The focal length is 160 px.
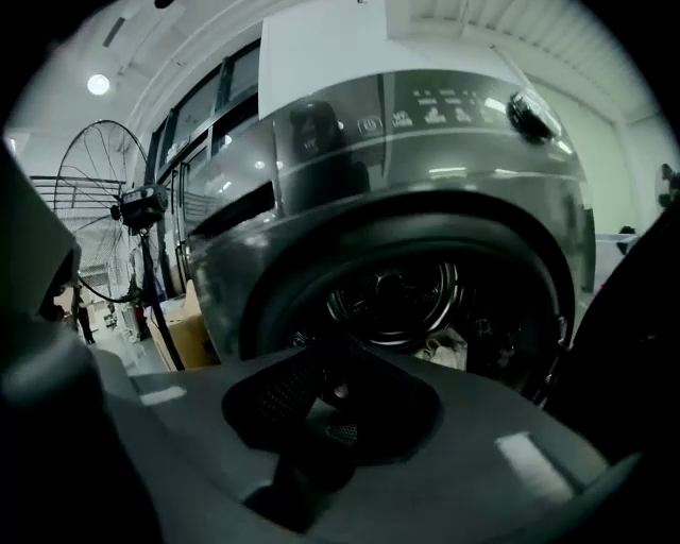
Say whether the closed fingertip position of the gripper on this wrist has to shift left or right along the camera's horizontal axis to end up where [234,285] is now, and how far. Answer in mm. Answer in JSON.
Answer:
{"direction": "left", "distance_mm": 110}

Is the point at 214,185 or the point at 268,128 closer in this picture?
the point at 268,128

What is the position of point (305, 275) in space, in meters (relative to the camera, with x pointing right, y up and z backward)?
(-0.029, -0.006, -0.141)

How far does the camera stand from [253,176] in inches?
5.41

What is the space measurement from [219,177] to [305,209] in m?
0.13

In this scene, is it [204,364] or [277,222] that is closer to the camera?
[277,222]

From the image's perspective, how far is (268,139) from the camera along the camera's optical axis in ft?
0.42

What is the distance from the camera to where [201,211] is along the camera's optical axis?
0.17 meters

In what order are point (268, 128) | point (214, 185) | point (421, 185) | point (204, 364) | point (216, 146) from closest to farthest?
point (421, 185) < point (268, 128) < point (214, 185) < point (204, 364) < point (216, 146)

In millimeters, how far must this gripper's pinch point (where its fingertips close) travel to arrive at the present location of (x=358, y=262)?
66

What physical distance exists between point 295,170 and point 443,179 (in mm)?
119

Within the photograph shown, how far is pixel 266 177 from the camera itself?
0.440 ft

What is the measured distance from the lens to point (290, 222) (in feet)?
0.43

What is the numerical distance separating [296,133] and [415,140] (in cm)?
10.3

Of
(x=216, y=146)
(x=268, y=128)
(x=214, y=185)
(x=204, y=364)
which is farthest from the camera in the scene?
(x=216, y=146)

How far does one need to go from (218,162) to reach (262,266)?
15.2 centimetres

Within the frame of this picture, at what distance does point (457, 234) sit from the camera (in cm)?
10.4

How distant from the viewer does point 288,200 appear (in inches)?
5.16

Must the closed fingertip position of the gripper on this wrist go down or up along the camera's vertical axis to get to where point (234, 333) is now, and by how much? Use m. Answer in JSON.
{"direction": "down", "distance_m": 0.030}

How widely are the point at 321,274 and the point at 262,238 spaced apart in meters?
0.07

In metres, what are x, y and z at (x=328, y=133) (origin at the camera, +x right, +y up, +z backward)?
(-0.007, 0.115, -0.112)

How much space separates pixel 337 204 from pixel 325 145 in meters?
0.06

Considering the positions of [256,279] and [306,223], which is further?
[256,279]

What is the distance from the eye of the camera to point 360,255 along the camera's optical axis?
12.6 centimetres

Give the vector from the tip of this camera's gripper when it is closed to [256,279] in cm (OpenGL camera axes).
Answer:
(-7.4, 4.2, -4.5)

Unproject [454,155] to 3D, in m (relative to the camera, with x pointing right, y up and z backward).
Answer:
(0.088, 0.086, -0.091)

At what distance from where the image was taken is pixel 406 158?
10.0 cm
